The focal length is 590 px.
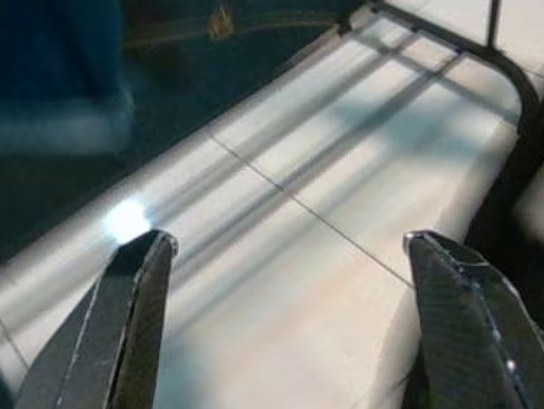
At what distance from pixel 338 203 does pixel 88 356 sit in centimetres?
98.0

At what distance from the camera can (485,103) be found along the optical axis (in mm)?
1137

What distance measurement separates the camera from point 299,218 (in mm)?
1035

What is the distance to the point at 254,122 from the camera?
118.9cm

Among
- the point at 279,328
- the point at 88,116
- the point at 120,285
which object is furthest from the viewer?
the point at 279,328

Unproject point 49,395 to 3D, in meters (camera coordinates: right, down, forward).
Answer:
(-0.027, 0.023, 0.071)

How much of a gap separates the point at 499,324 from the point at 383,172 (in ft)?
3.30

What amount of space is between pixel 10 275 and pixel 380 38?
903 millimetres

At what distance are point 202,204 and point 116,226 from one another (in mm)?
167

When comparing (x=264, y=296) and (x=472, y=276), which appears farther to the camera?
(x=264, y=296)

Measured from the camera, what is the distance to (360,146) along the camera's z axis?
111.4 cm

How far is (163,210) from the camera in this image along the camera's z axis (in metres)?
1.09

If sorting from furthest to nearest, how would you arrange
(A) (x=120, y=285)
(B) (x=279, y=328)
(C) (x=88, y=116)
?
(B) (x=279, y=328) > (C) (x=88, y=116) > (A) (x=120, y=285)

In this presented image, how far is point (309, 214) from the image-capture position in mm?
1038

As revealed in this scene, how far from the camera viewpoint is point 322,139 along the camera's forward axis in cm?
113.3

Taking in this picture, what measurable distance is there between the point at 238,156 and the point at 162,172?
0.15m

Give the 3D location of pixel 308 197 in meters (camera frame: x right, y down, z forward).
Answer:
(0.064, -0.015, 1.058)

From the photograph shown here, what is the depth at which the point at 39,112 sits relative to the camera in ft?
1.39

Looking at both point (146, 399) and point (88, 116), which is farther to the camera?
point (88, 116)

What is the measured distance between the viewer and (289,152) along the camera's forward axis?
3.691 ft

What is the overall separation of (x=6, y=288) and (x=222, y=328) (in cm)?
41.3

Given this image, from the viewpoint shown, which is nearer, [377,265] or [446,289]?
[446,289]

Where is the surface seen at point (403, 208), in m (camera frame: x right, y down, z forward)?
(0.227, 0.006, 1.019)
